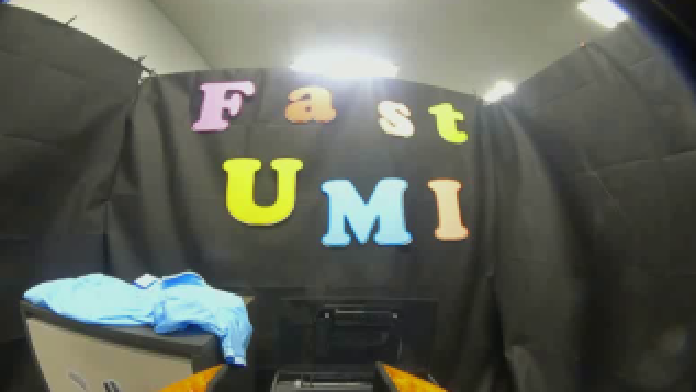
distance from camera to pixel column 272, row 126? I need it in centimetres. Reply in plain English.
The depth of pixel column 272, row 126 is 120.6 centimetres.
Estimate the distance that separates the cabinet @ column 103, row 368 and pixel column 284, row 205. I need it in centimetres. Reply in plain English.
From the cabinet @ column 103, row 368 to pixel column 284, row 205 it is 93.9 centimetres.
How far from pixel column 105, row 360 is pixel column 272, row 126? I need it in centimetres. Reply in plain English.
A straight line from pixel column 272, row 126 to pixel column 105, row 360 would be 115.1 centimetres long.
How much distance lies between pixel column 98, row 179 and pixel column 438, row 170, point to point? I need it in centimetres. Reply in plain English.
The segment joining pixel column 98, row 179 and pixel column 438, row 170 has a length of 141.6 centimetres.
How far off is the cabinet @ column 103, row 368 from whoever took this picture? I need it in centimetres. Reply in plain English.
Along the camera's viewing axis, the cabinet @ column 103, row 368 is 21.3 centimetres out.
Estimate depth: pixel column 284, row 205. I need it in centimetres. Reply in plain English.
The z-distance from the camera to pixel column 284, row 205 is 112.6 centimetres.
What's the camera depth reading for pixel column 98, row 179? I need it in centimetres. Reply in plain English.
The picture puts pixel column 98, row 179 at a depth of 84.1 centimetres.
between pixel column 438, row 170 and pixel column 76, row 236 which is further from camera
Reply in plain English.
When pixel column 438, row 170 and pixel column 76, row 236 are compared by camera distance, the farther is pixel column 438, row 170.
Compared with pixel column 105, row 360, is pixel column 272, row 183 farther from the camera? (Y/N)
Y.
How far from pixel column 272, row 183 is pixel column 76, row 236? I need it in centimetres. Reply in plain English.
Going straight from pixel column 76, row 236 to pixel column 272, row 183 covers 83.1 centimetres.
